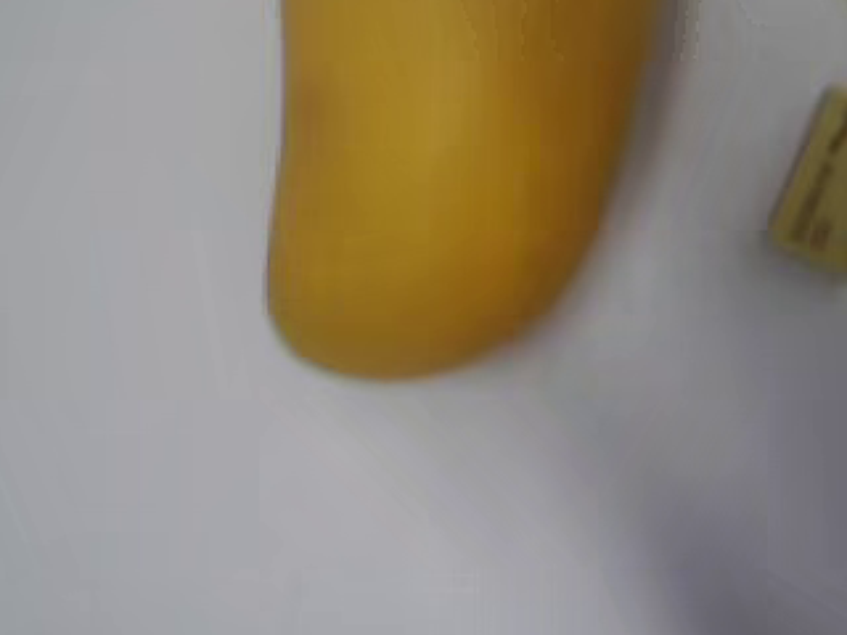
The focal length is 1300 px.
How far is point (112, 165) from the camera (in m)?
0.264
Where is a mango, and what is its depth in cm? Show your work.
Location: (472, 30)
Endpoints: (284, 122), (625, 140)
Apparent size = √((625 − 284)² + (140 − 122)²) = 341 px
True size ≈ 5.9 cm
Distance from the camera = focal length × true size ÷ apparent size = 1300 × 5.9 ÷ 341 = 22.5 cm
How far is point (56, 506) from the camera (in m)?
0.277
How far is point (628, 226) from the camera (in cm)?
26.3
